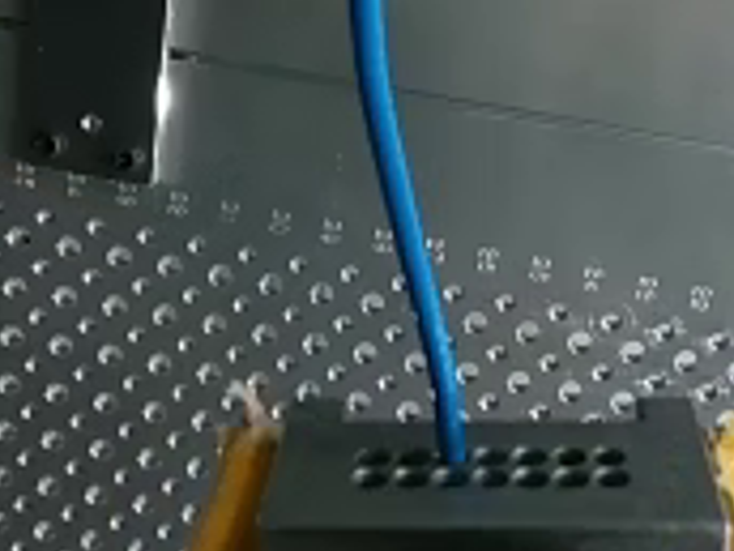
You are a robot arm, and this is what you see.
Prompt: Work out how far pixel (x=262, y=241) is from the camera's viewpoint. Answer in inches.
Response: 19 inches

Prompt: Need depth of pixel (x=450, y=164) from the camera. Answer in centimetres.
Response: 47 centimetres

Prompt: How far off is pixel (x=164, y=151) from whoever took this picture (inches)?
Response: 19 inches

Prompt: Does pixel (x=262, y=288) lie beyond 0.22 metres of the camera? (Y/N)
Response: Y

